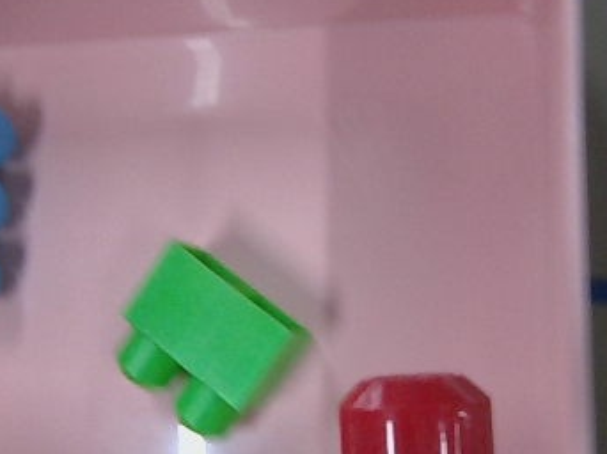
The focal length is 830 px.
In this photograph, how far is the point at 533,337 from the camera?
31.2cm

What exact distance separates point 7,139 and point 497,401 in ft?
0.785

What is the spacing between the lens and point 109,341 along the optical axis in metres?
0.365

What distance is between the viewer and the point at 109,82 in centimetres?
38.9

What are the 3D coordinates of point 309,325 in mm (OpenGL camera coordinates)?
(3, -41, -341)

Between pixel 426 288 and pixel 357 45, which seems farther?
pixel 357 45

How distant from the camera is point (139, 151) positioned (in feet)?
1.247

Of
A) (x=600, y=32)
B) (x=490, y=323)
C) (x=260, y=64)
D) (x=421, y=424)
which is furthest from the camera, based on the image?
(x=260, y=64)

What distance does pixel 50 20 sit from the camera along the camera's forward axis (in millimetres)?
367

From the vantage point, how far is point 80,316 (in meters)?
0.371

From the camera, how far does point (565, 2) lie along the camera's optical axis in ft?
0.810

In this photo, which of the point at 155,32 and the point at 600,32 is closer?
the point at 600,32

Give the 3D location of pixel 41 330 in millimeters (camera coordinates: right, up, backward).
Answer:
(-117, -47, -375)

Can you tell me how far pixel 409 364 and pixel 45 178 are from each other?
0.620 feet

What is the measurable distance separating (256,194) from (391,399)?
23.1 cm

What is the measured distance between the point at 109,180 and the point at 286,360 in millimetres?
120

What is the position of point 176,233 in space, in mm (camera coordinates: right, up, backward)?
(-55, -3, -367)

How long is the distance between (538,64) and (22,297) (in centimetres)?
24.5

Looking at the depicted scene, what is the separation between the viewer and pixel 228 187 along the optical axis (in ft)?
1.197

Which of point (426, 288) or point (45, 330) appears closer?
point (426, 288)

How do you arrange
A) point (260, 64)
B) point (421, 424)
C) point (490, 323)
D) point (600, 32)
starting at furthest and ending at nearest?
point (260, 64) → point (600, 32) → point (490, 323) → point (421, 424)

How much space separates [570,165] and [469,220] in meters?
0.103

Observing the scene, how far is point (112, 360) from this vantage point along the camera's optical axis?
36.3 cm
